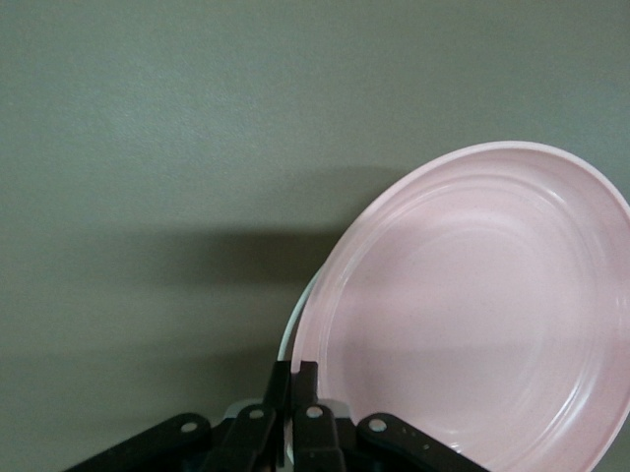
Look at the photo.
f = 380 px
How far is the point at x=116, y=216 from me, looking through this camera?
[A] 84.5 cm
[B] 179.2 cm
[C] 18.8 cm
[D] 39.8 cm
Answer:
[C] 18.8 cm
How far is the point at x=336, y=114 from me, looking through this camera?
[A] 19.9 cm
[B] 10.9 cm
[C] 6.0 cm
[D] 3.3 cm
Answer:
[A] 19.9 cm
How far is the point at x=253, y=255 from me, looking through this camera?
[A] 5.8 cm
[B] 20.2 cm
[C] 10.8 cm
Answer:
[B] 20.2 cm
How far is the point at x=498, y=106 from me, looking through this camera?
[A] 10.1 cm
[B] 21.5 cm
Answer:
[B] 21.5 cm
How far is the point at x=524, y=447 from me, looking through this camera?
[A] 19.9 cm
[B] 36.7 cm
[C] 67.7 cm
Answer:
[A] 19.9 cm
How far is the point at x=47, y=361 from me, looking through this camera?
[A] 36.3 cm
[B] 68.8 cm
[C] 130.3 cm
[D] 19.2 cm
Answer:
[D] 19.2 cm
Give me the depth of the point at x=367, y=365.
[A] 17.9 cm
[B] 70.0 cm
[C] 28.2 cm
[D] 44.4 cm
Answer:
[A] 17.9 cm
